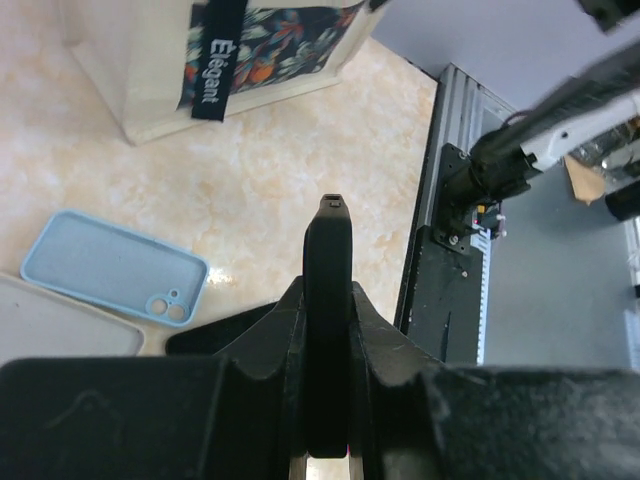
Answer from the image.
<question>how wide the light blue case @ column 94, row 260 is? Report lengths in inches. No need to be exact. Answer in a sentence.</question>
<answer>The true width of the light blue case @ column 94, row 260 is 3 inches.</answer>
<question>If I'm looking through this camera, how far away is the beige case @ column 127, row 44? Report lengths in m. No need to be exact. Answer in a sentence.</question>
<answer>The range from the camera to the beige case @ column 127, row 44 is 0.33 meters.</answer>
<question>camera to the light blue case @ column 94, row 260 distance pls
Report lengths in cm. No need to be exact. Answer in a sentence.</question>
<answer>The depth of the light blue case @ column 94, row 260 is 36 centimeters.</answer>
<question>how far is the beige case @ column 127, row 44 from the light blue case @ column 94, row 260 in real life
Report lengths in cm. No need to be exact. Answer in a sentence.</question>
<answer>In the real scene, the light blue case @ column 94, row 260 and the beige case @ column 127, row 44 are separated by 20 centimeters, point to point.</answer>
